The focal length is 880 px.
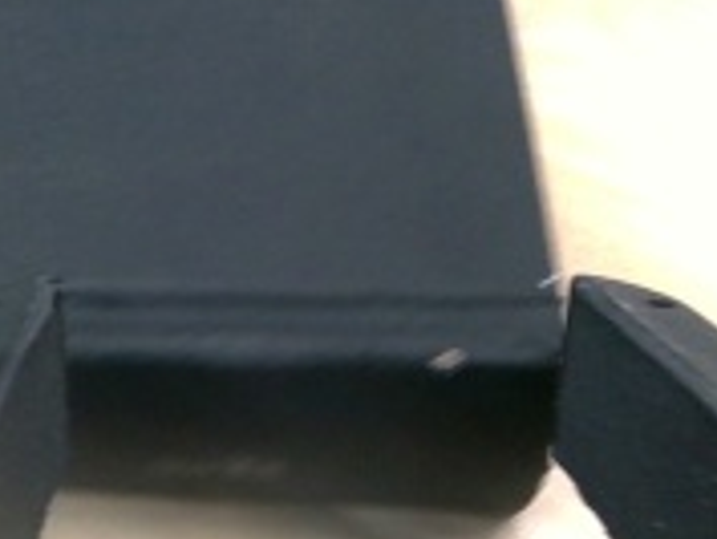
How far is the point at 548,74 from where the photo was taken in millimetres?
199

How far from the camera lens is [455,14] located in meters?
0.16

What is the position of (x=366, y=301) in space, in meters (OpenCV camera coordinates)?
(0.001, 0.004, 0.105)

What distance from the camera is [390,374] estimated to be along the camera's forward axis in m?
0.10

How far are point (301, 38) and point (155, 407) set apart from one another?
0.08 metres

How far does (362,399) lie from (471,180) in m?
0.04

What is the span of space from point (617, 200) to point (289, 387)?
0.328 ft

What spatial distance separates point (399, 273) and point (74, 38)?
0.268 ft

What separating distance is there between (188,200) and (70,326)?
27 mm

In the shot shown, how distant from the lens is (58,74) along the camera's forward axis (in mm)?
144

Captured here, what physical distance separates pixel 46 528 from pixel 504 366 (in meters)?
0.08

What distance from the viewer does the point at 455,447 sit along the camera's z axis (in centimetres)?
11.0

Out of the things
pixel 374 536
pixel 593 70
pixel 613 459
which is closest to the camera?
pixel 613 459

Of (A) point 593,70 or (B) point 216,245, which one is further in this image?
(A) point 593,70

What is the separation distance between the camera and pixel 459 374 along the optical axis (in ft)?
0.33

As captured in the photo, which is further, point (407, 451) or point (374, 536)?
point (374, 536)

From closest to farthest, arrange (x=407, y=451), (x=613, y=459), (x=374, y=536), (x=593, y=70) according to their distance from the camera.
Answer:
(x=613, y=459)
(x=407, y=451)
(x=374, y=536)
(x=593, y=70)

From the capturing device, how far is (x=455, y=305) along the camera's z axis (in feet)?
0.35

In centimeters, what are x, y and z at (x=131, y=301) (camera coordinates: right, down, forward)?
(-2.7, 0.4, 10.3)

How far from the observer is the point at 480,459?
0.367 ft

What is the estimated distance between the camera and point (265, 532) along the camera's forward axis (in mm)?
136

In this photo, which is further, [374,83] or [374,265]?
[374,83]

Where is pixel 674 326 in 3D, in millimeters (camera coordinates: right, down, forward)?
(29, 5, 88)
